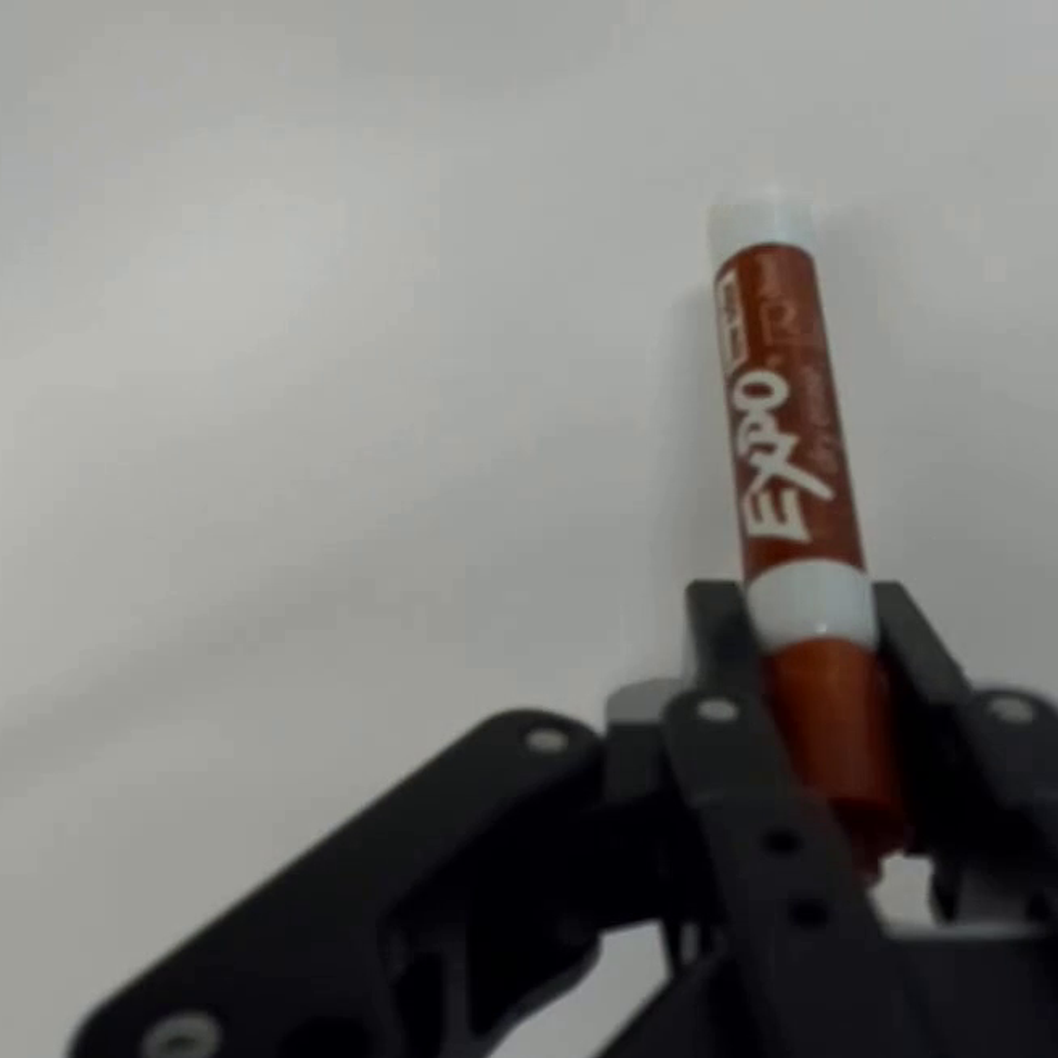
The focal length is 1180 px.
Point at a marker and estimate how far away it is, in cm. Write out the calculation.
Location: (794, 496)
Opposite edges: (741, 543), (856, 524)
Size in pixels = sqrt((856 - 741)^2 + (543 - 524)^2) = 117 px
True size ≈ 1.6 cm
Depth = focal length * true size / size in pixels = 1180 * 1.6 / 117 = 16.1 cm
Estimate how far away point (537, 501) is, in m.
0.240
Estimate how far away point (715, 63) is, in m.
0.247
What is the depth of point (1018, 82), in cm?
26.3
